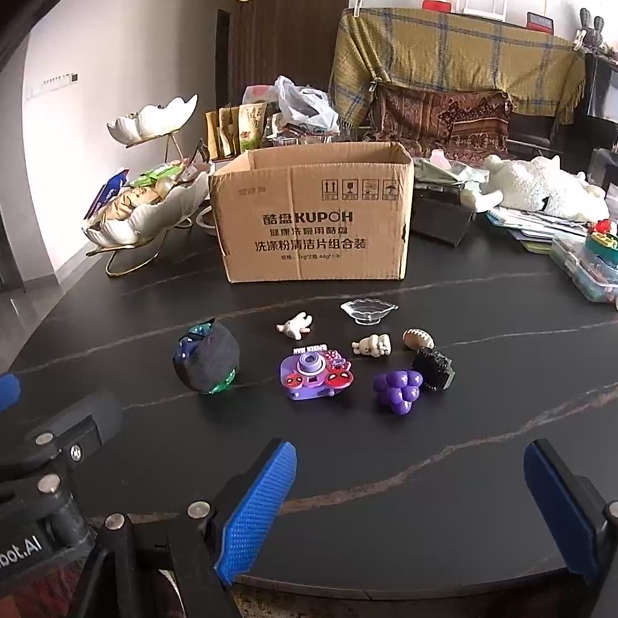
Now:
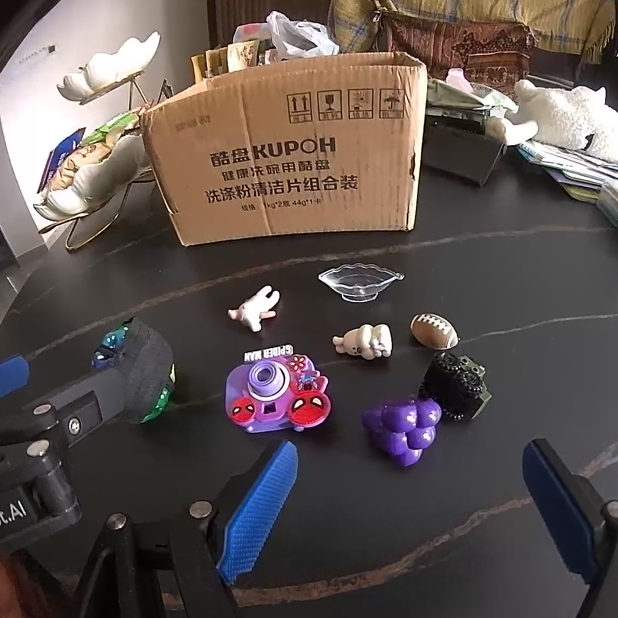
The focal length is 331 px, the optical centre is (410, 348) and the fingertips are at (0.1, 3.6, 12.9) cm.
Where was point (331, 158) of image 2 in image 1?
[349, 226]
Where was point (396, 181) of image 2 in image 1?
[392, 244]
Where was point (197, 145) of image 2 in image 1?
[253, 207]
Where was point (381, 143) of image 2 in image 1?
[383, 217]
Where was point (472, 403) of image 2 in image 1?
[443, 377]
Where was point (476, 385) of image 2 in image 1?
[445, 365]
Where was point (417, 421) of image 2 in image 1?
[408, 381]
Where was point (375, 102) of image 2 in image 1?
[380, 189]
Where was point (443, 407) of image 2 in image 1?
[424, 382]
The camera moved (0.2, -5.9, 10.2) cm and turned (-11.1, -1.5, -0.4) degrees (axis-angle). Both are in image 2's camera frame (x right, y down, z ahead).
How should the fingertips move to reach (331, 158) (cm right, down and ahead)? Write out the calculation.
In image 1: (349, 226)
Lens distortion: too large to triangulate
Depth ≈ 21.8 cm
Right of the camera ≈ -6.1 cm
Down from the camera ≈ -14.5 cm
Offset = (right, down, depth) − fingertips = (-6.1, -14.5, 21.8) − (0.1, 3.6, 12.9) = (-6.2, -18.1, 8.9) cm
Between the fingers? no
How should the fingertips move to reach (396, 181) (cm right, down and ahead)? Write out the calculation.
In image 1: (392, 244)
Lens distortion: too large to triangulate
Depth ≈ 24.0 cm
Right of the camera ≈ -1.1 cm
Down from the camera ≈ -13.3 cm
Offset = (right, down, depth) − fingertips = (-1.1, -13.3, 24.0) − (0.1, 3.6, 12.9) = (-1.2, -16.9, 11.1) cm
Between the fingers? no
